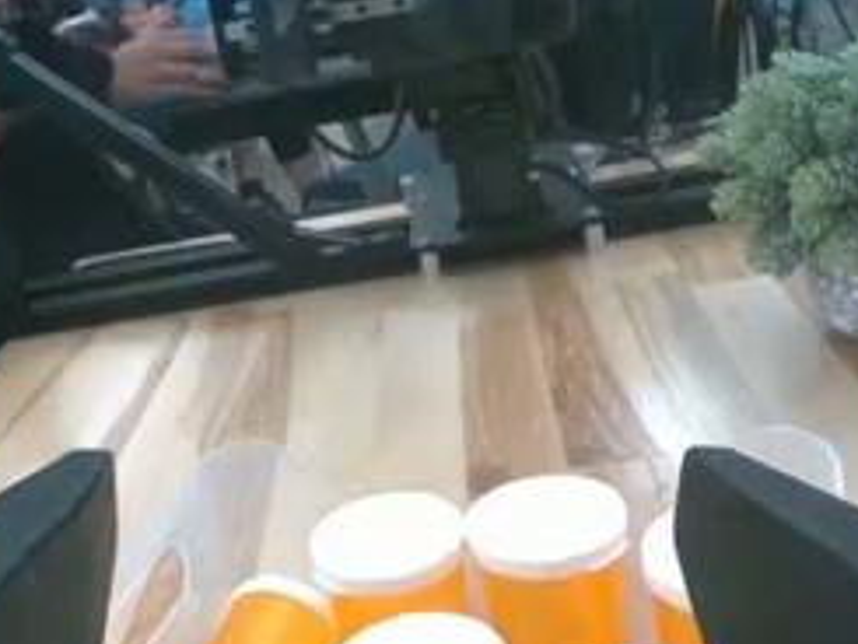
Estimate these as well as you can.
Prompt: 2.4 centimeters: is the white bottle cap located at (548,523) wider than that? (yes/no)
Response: yes

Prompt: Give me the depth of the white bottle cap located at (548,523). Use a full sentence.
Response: The image puts the white bottle cap located at (548,523) at a depth of 32.0 centimeters.

